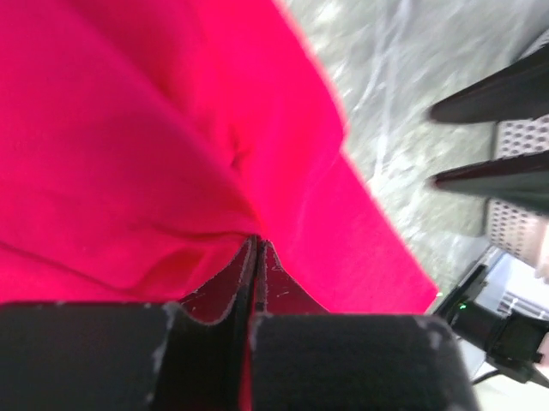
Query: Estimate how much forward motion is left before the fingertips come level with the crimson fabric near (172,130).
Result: 1.4 inches
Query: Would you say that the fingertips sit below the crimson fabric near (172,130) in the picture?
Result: yes
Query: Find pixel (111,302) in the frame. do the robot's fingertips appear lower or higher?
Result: higher
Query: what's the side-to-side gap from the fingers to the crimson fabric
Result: left by 1.5 inches
